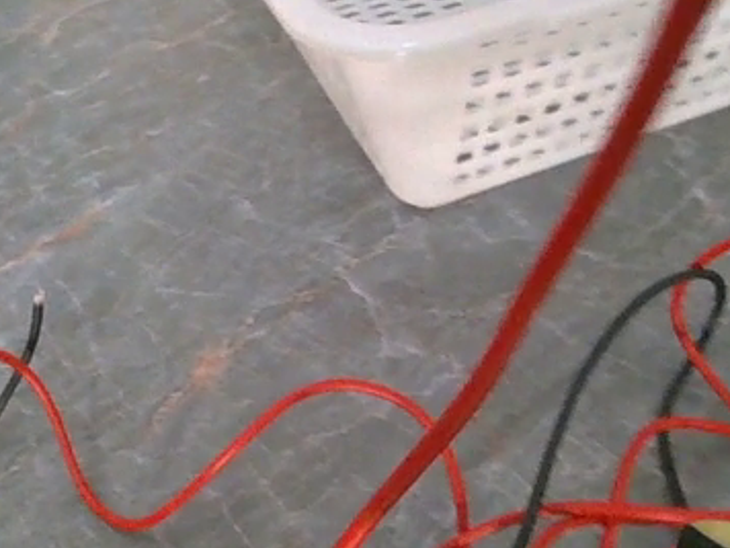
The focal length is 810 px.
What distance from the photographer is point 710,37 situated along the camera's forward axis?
0.28 m

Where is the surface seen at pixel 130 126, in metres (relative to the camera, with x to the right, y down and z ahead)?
(-0.112, -0.070, 0.376)

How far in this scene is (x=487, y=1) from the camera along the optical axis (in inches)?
16.02

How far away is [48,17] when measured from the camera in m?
0.45

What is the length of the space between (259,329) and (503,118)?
0.11 meters

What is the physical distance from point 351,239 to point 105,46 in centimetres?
20.4

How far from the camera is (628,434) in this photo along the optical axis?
25.3 centimetres

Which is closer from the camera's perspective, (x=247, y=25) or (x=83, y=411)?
(x=83, y=411)

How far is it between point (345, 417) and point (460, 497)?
45 mm

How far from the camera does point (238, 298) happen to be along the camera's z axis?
300mm

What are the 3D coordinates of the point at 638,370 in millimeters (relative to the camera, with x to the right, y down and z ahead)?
(88, 31, 268)

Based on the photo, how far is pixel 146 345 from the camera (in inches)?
11.34

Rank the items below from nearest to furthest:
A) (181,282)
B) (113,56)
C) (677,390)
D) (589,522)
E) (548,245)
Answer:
1. (589,522)
2. (677,390)
3. (548,245)
4. (181,282)
5. (113,56)

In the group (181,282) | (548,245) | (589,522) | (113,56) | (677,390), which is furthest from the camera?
(113,56)

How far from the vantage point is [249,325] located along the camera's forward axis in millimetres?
291

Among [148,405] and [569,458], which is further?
[148,405]

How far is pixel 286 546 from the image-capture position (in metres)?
0.24

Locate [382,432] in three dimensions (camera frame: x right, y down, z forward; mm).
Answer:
(5, 50, 259)

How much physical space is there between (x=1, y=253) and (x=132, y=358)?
0.09 metres

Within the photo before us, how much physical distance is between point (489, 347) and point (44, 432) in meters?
0.15

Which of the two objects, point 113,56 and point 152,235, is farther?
point 113,56

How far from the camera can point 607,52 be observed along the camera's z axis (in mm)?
258

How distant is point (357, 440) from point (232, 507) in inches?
1.75
